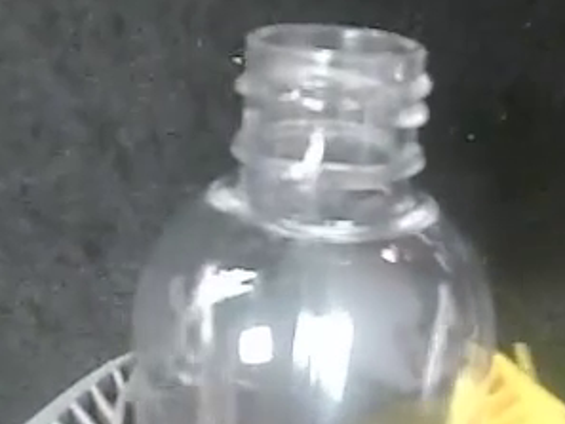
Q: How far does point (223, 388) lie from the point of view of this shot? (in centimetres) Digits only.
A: 10.0
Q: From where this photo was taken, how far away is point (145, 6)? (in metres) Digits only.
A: 0.129
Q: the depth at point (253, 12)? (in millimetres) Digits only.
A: 127
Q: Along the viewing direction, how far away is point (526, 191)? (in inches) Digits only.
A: 5.1
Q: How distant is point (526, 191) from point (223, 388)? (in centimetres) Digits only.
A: 5.8
